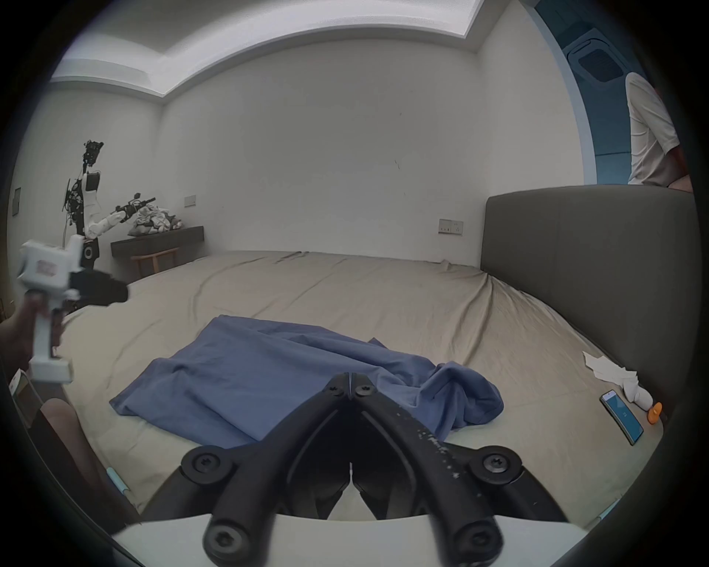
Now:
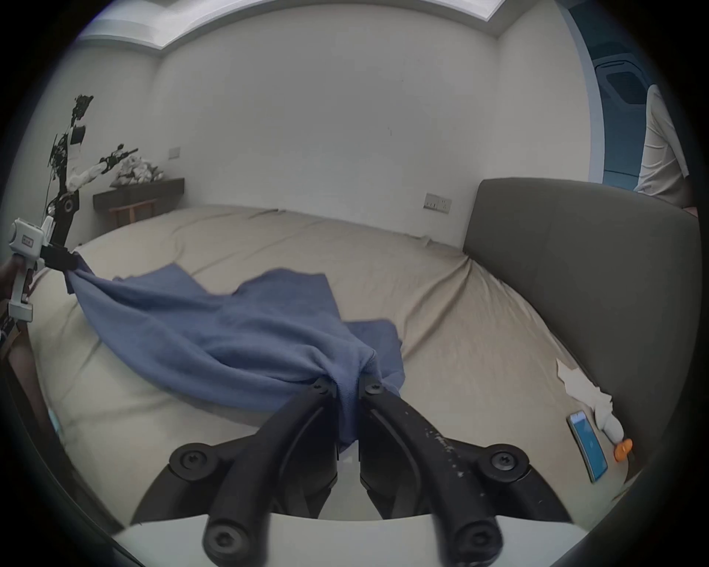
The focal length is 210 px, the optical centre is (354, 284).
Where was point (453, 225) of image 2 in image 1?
[467, 245]
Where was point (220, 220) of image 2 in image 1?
[249, 267]
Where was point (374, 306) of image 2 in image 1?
[422, 334]
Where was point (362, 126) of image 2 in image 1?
[370, 163]
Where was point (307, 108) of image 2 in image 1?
[315, 151]
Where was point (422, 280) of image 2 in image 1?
[454, 304]
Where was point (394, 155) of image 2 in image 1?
[403, 187]
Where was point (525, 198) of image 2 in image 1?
[531, 210]
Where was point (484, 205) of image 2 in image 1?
[493, 221]
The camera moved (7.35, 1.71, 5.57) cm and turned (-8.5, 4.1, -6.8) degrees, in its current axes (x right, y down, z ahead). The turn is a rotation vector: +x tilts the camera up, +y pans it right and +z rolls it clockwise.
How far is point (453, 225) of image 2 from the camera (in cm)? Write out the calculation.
Same point in image 1: (467, 245)
Lens distortion: too large to triangulate
Estimated depth ≈ 125.6 cm
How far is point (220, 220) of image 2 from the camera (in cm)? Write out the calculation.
Same point in image 1: (249, 267)
Lens distortion: too large to triangulate
Estimated depth ≈ 91.0 cm
